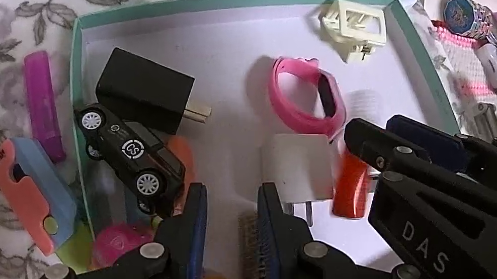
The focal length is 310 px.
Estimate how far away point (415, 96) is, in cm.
25.9
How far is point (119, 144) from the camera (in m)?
0.138
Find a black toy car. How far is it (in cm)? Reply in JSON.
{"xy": [136, 154], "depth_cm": 13.8}
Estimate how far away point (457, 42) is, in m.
0.344
